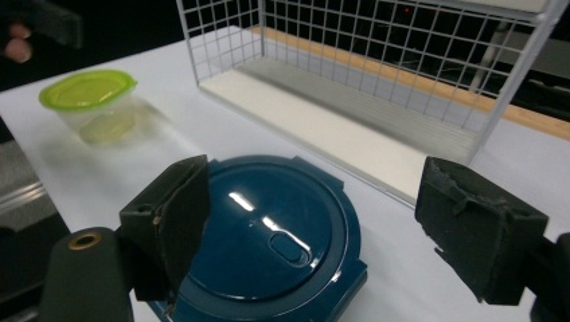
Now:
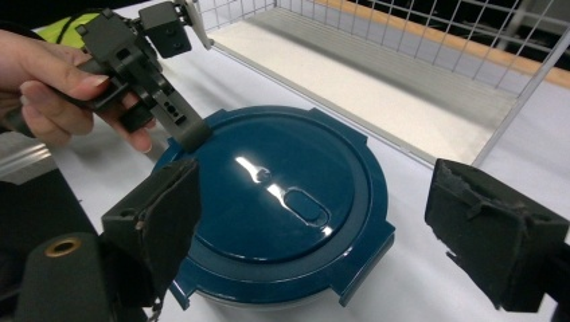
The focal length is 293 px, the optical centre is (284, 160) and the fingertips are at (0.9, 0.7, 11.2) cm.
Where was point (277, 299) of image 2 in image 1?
out of view
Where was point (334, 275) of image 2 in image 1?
[314, 311]
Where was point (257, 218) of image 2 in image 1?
[245, 260]
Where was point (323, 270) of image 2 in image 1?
[304, 306]
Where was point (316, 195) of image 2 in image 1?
[298, 237]
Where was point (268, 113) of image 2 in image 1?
[254, 162]
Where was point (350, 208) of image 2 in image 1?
[327, 249]
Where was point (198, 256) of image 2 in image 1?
[191, 297]
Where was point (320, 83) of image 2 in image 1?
[303, 127]
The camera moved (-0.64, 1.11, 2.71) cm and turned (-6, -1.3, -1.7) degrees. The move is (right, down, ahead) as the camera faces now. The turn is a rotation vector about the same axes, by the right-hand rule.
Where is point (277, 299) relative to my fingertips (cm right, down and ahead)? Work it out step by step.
Match in image 1: out of view, so can't triangulate
Depth ≈ 13.7 cm
Right of the camera = (x − centre x) × depth ÷ focal length = (277 − 284) × 13.7 ÷ 293 = -0.3 cm
Down from the camera = (y − centre y) × depth ÷ focal length = (299 − 160) × 13.7 ÷ 293 = 6.5 cm
From the fingertips = (right, down, depth) − fingertips = (-0.3, 6.5, 13.7) − (0.9, 0.7, 11.2) = (-1.2, 5.8, 2.5) cm
Between the fingers? no
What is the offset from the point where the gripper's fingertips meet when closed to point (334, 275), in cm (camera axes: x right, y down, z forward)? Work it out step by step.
Match in image 1: (314, 311)
Lens distortion: small
Without the rotation = (314, 311) rotated by (6, 1.3, 1.7) degrees = (315, 275)
Shift in x = 315 − 334 = -19 px
Pixels from centre = 315 − 284 = 31 px
Depth = (focal length × move right − pixels from centre × move ahead) ÷ shift = (293 × (-0.64) − 31 × 2.71) ÷ (-19) = (-187.52 − 84.01) ÷ (-19) = -271.53 ÷ (-19) = 14.3 cm
Right of the camera = (x − centre x) × depth ÷ focal length = (334 − 284) × 14.3 ÷ 293 = 2.4 cm
Down from the camera = (y − centre y) × depth ÷ focal length = (275 − 160) × 14.3 ÷ 293 = 5.6 cm
From the fingertips = (right, down, depth) − fingertips = (2.4, 5.6, 14.3) − (0.9, 0.7, 11.2) = (1.5, 4.9, 3.1) cm
Between the fingers? no
